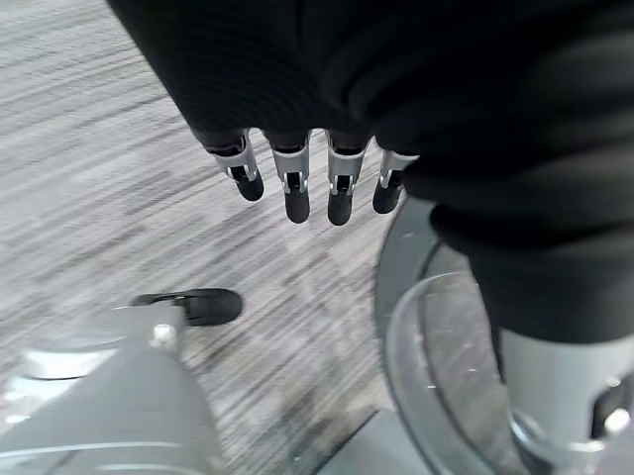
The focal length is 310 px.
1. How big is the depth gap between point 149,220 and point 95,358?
10.2 inches
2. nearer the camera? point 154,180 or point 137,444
point 137,444
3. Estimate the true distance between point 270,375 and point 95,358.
13.8 inches
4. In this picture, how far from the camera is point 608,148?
2.1 inches
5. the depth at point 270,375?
22.1 inches
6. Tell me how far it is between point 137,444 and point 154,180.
18.4 inches
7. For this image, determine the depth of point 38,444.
5.4 inches
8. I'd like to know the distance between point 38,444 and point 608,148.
8.8 inches
